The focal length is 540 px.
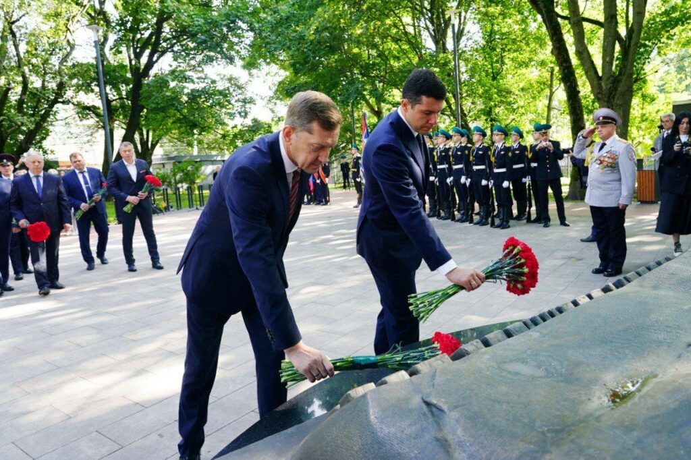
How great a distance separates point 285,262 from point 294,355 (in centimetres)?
702

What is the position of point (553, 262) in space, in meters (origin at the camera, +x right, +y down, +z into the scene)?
(3.05, 0.48, 7.86)

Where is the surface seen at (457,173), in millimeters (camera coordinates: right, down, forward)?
(2835, -1422, 13547)

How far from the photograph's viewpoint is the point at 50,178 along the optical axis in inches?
326

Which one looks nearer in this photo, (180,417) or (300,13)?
(180,417)

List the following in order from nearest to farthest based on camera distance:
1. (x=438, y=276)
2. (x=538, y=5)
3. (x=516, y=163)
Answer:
(x=438, y=276) < (x=516, y=163) < (x=538, y=5)

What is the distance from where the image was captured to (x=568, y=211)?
541 inches

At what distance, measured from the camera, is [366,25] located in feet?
64.9

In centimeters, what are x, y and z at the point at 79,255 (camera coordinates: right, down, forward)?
(-575, 56, 1159)

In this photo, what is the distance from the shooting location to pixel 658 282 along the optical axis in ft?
5.70

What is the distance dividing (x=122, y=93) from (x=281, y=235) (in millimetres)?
27072

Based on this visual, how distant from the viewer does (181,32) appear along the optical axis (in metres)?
23.5

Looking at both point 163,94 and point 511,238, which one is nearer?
point 511,238

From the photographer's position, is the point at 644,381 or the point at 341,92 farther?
the point at 341,92

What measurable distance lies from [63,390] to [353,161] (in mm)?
17237

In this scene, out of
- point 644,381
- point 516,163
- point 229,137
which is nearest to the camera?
point 644,381

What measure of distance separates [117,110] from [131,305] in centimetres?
2292

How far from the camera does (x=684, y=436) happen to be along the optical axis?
82 centimetres

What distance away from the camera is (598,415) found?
91cm

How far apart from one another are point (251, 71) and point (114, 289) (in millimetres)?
19720

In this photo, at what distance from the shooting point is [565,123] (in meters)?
41.2

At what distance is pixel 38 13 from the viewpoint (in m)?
19.3

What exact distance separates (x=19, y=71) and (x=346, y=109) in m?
13.8
